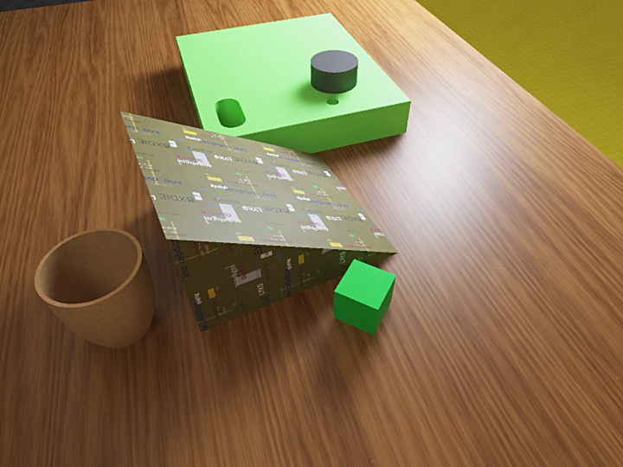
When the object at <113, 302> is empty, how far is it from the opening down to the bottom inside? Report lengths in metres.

0.05 m

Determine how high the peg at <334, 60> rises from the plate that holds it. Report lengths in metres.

0.02 m

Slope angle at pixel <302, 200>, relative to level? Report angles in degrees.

31°

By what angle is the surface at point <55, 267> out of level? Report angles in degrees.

89°

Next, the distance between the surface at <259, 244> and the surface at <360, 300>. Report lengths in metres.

0.07 m

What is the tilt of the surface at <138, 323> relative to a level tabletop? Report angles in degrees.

78°

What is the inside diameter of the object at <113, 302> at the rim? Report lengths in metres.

0.05 m

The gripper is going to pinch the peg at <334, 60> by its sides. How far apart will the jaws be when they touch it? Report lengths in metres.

0.04 m

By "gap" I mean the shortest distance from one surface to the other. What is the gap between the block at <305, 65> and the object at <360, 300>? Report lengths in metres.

0.15 m

